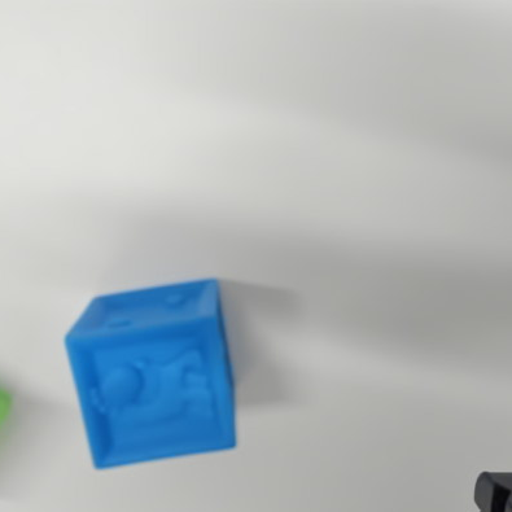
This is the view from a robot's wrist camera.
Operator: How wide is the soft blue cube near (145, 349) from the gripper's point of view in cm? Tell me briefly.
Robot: 5.4 centimeters wide.
